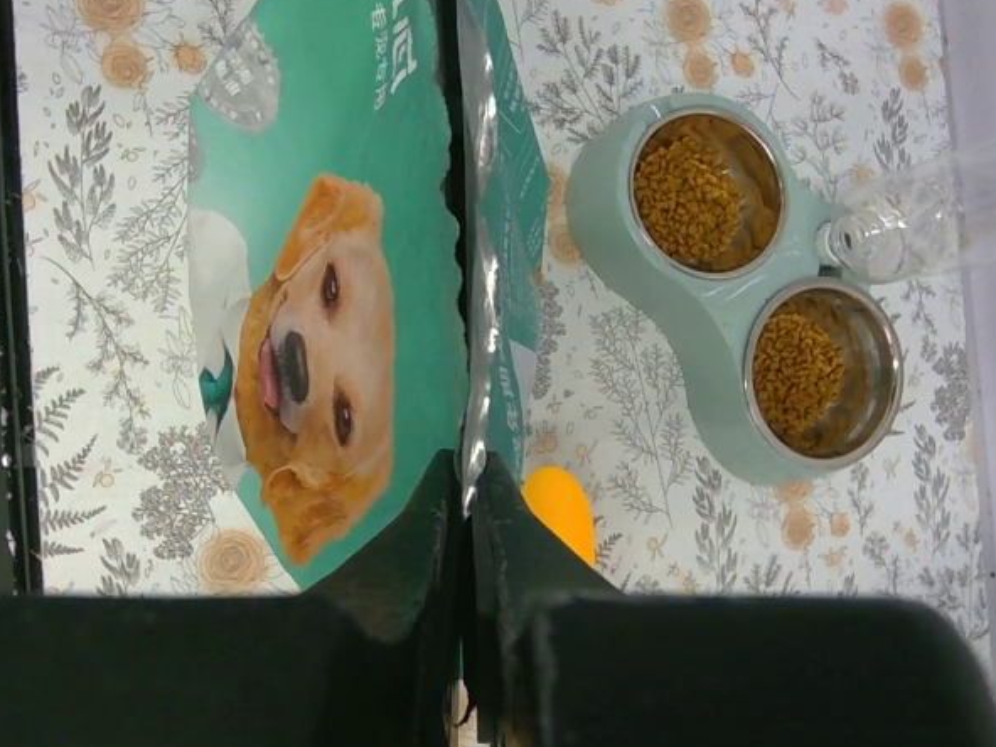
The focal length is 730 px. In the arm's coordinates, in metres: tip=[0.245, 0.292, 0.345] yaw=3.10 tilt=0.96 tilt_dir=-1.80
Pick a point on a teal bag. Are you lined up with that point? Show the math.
Teal bag: pixel (331, 457)
Going straight down, the gripper lands at: (342, 432)
Error right in the picture ≈ -0.025 m
Error up in the picture ≈ -0.002 m
Picture right, in the arm's axes = (cos(yaw), sin(yaw)) = (cos(3.10), sin(3.10)) = (-0.999, 0.042)
Picture up, in the arm's axes = (-sin(yaw), cos(yaw)) = (-0.042, -0.999)
Move = error right × picture right + error up × picture up = -0.025 × (-0.999, 0.042) + (-0.002) × (-0.042, -0.999) = (0.025, 0.001) m
Target = tip + move = (0.245, 0.292) + (0.025, 0.001) = (0.270, 0.293) m
Length of the move = √(0.025² + 0.001²) = 0.025 m
Lined up (within 0.02 m)? 0.025 ≥ 0.02, so no
